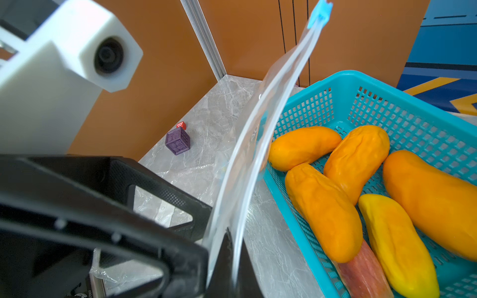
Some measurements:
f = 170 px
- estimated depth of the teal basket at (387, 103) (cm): 29.1
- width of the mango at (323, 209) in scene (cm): 6.3
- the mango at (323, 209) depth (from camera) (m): 0.220
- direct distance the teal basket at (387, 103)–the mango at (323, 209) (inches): 8.7
